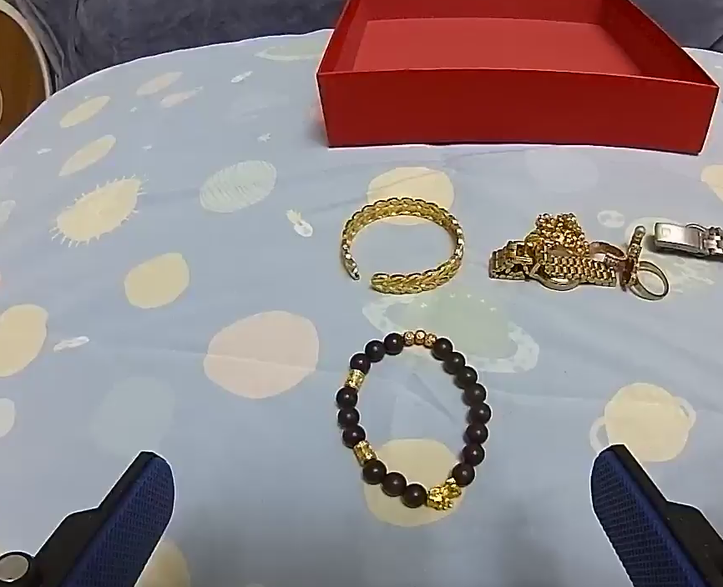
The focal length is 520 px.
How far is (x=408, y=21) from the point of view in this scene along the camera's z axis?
0.444 m

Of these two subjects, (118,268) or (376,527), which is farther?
(118,268)

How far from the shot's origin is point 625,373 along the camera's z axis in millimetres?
182

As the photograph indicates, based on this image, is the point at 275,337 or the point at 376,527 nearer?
the point at 376,527

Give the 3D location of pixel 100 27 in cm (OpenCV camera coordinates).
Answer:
(-56.9, -57.8, 91.3)

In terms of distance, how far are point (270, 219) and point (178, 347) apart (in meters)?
0.086

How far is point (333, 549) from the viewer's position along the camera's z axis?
0.505ft

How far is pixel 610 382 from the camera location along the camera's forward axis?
18.1cm

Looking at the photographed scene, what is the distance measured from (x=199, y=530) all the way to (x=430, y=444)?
0.289ft

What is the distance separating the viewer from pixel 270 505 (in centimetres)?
16.6

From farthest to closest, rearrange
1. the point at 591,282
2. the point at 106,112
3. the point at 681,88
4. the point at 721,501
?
the point at 106,112
the point at 681,88
the point at 591,282
the point at 721,501

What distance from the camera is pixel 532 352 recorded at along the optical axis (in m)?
0.195

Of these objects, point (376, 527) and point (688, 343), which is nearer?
point (376, 527)

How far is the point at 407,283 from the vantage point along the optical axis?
0.729 feet

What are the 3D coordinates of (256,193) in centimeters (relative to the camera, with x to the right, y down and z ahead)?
(-5.9, -5.6, 28.5)

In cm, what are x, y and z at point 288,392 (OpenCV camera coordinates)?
(-2.8, 3.8, 19.6)

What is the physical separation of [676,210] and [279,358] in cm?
21.7

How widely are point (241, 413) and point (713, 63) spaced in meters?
0.472

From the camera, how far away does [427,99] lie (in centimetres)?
27.4

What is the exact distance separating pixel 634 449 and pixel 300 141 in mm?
255

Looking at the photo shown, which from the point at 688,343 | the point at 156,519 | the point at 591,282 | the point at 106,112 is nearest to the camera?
the point at 156,519

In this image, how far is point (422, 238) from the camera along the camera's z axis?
0.802 ft

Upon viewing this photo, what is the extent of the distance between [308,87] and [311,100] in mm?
23
